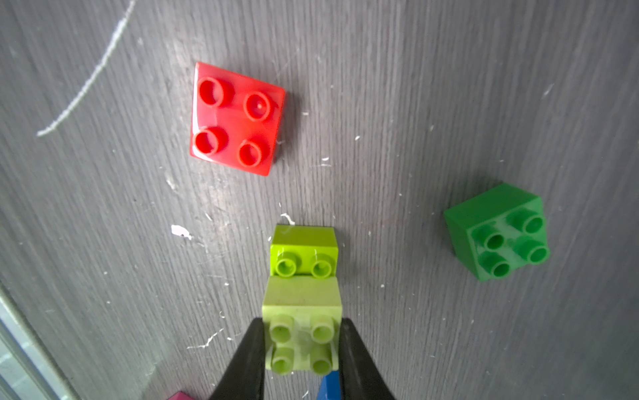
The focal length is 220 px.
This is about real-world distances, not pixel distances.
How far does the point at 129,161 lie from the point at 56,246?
7.0 cm

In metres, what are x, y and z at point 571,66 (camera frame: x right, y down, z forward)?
(0.107, -0.052, 0.092)

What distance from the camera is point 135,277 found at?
0.130 metres

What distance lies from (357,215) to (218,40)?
0.094m

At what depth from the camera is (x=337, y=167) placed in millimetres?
107

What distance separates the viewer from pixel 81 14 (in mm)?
85

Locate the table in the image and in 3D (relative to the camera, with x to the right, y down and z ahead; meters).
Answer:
[414, 87], at (0.044, -0.045, 0.095)

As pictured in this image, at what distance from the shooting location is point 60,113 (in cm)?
9.8

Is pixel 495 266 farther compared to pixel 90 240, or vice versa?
pixel 90 240

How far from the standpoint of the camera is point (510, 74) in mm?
93

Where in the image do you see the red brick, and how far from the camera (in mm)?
[237,119], 82 mm

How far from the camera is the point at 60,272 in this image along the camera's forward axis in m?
0.129

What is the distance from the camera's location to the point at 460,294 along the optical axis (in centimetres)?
13.5

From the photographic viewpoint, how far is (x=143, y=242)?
12.2 centimetres

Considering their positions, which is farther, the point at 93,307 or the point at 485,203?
the point at 93,307

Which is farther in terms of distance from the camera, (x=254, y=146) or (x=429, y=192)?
(x=429, y=192)

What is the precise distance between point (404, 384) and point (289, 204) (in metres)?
0.157

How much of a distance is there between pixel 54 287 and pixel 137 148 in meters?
0.106

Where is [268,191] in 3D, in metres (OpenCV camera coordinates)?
(-0.021, -0.005, 0.111)
